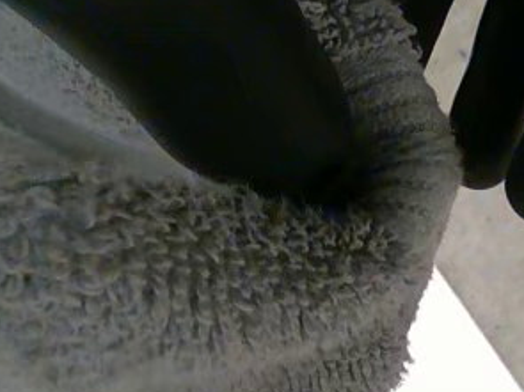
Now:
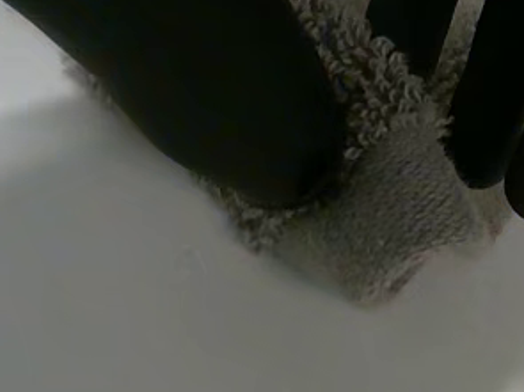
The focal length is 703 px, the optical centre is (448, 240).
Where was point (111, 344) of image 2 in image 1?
out of view
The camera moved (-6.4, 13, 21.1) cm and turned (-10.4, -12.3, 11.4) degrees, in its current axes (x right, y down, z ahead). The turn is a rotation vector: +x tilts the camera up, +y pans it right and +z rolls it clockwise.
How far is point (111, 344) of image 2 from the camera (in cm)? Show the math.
Same point in image 1: out of view, so can't triangulate
Depth ≈ 10.0 cm
